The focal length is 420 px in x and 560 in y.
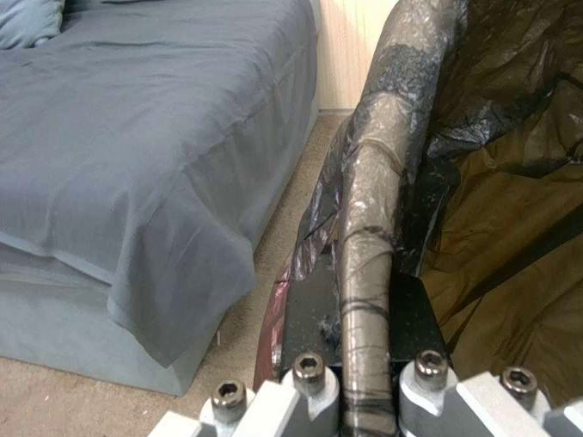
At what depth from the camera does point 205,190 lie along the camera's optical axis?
0.53 meters

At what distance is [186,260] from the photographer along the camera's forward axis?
50.5cm

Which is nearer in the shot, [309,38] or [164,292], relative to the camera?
[164,292]

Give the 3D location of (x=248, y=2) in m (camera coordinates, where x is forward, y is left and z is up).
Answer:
(0.918, 0.090, 0.348)

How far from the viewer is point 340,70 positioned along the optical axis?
44.97 inches

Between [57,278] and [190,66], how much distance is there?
310mm

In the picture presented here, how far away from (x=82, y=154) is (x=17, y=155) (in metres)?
0.09

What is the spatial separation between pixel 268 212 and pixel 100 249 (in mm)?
347

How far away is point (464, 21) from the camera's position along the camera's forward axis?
5.77 inches

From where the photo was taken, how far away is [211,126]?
0.58 meters

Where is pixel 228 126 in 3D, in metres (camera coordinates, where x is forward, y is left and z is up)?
(0.603, 0.088, 0.096)

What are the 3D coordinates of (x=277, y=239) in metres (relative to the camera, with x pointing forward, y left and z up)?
(0.862, 0.028, -0.033)

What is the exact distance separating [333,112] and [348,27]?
181 mm

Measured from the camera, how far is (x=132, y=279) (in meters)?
0.47

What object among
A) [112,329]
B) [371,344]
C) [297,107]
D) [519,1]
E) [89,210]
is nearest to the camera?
[371,344]

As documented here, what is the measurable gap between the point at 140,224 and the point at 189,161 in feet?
0.29

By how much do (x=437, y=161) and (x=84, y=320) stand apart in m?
0.56

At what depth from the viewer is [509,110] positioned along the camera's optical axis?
0.20 m

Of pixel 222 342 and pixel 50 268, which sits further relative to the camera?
pixel 222 342

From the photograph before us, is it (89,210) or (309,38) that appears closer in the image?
(89,210)

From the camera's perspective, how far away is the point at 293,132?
33.08 inches

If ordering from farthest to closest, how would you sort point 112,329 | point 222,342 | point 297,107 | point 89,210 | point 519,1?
point 297,107 > point 222,342 > point 112,329 > point 89,210 > point 519,1

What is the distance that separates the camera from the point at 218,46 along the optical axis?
74.9 centimetres
